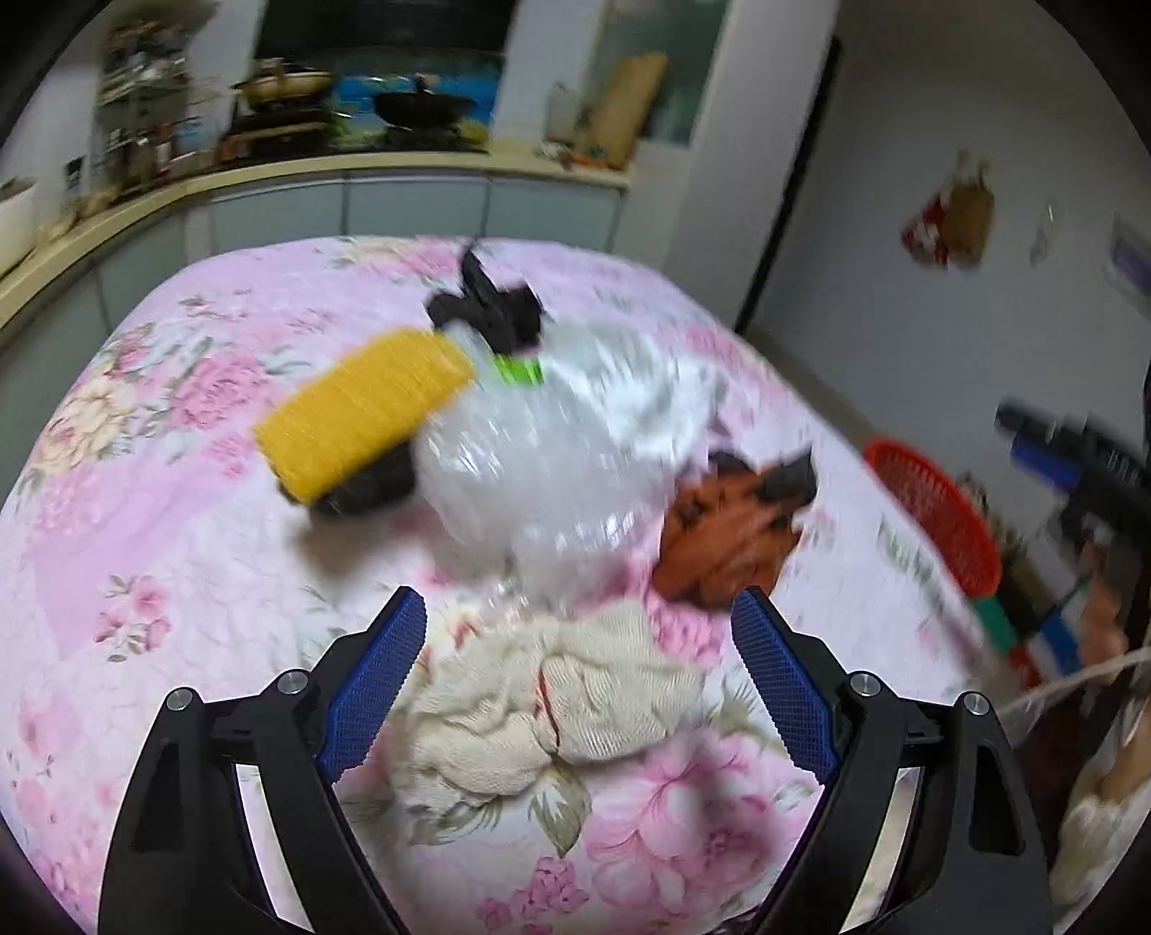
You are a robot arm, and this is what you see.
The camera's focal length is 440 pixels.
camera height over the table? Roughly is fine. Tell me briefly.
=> The lens's height over the table is 15 centimeters.
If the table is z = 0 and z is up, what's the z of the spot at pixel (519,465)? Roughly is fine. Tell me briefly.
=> Relative to the table, the height of the spot at pixel (519,465) is 5 centimeters.
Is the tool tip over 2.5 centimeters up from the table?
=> yes
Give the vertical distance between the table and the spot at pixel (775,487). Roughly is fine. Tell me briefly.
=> Measured up from the table, the spot at pixel (775,487) is at 5 centimeters.
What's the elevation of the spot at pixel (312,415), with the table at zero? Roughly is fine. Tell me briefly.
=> Measured up from the table, the spot at pixel (312,415) is at 6 centimeters.
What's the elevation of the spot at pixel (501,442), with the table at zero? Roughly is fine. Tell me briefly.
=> Relative to the table, the height of the spot at pixel (501,442) is 5 centimeters.
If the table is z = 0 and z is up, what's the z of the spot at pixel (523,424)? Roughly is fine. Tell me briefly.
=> Relative to the table, the height of the spot at pixel (523,424) is 5 centimeters.
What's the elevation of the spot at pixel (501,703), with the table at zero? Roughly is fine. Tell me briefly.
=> Measured up from the table, the spot at pixel (501,703) is at 3 centimeters.
